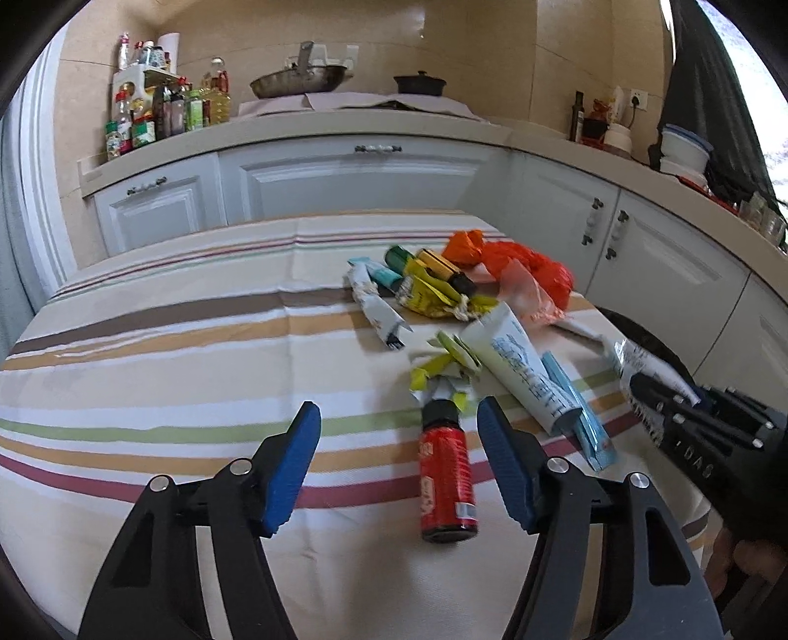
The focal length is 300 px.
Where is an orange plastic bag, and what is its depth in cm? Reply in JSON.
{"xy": [463, 249], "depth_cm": 28.8}
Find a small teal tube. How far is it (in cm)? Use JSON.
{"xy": [595, 441], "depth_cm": 14.1}
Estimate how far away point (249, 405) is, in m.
0.158
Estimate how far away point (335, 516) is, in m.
0.115
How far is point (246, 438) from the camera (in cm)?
14.1
